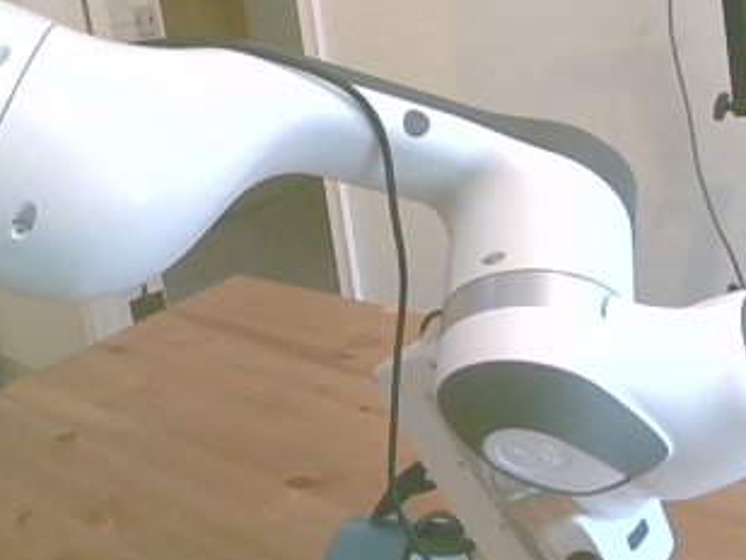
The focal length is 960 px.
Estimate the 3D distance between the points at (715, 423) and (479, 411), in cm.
10.6
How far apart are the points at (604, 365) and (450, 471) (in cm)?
21.2
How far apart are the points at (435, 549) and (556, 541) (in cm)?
13.8
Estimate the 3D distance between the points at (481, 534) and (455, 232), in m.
0.221
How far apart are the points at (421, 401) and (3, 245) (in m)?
0.315
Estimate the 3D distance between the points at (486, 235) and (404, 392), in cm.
17.8
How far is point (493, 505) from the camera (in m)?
0.579
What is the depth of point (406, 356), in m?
0.594
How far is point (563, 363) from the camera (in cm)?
41.2
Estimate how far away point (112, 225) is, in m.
0.355
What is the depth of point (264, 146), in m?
0.418
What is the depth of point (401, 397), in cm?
60.4
